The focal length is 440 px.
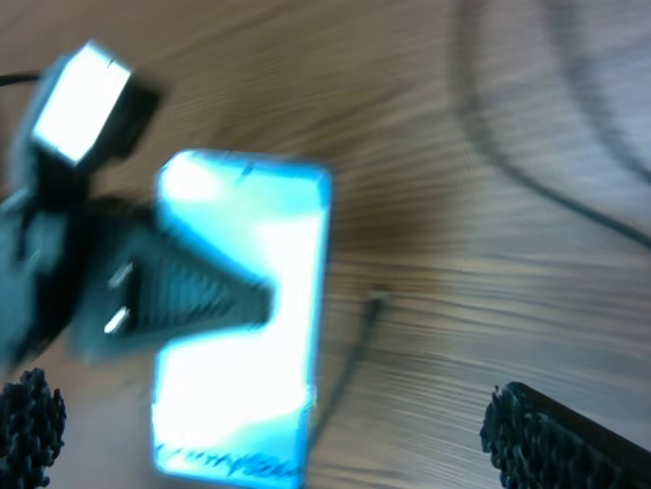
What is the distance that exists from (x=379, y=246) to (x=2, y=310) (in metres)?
0.246

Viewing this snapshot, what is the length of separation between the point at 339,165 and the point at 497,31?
0.140 meters

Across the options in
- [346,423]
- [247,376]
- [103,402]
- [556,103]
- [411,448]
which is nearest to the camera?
[247,376]

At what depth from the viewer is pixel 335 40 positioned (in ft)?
1.171

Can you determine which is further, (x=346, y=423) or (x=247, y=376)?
(x=346, y=423)

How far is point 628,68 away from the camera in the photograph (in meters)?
0.251

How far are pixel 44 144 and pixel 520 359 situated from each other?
289 millimetres

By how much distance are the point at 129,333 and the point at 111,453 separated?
0.517 meters

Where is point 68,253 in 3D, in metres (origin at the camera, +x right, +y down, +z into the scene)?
(-0.105, 0.004, 0.170)

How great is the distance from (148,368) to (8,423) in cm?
49.8

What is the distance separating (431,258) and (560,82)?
132 millimetres

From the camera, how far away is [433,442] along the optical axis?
322mm

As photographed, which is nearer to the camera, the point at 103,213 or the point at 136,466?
the point at 103,213

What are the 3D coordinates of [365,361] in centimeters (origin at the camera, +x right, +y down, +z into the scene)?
(3.1, 9.2, 35.1)

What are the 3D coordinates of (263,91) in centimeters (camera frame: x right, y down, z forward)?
(-5.8, -14.1, 40.4)

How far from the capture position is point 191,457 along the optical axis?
0.703 feet

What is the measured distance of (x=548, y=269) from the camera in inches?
10.89

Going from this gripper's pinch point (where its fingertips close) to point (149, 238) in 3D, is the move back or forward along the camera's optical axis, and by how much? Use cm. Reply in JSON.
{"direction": "forward", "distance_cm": 8.6}

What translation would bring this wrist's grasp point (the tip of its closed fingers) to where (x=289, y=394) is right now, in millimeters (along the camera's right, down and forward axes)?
(-8, 36, 111)

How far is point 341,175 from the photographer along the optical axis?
35.8 cm

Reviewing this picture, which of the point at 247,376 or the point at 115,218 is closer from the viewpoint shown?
the point at 115,218

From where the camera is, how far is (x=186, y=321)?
0.189 metres

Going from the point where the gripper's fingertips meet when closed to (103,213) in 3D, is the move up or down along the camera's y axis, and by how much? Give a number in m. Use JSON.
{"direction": "up", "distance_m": 0.047}

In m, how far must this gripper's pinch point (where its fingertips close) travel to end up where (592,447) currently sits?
0.055

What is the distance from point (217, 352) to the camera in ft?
0.673

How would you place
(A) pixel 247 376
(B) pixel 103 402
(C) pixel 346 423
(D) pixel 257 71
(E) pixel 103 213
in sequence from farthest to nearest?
(B) pixel 103 402
(D) pixel 257 71
(C) pixel 346 423
(A) pixel 247 376
(E) pixel 103 213

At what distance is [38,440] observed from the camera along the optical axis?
0.081m
